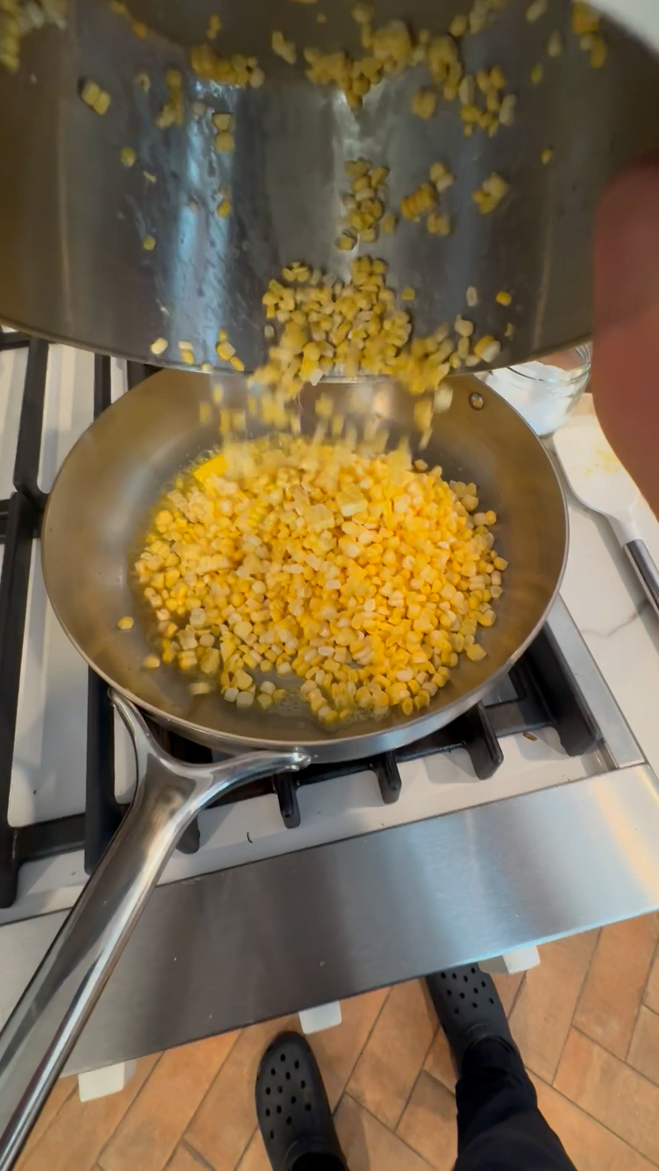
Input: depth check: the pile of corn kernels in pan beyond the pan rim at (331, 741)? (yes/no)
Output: Yes
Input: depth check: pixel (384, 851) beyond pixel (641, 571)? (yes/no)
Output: No
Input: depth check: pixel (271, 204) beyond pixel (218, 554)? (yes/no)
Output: No
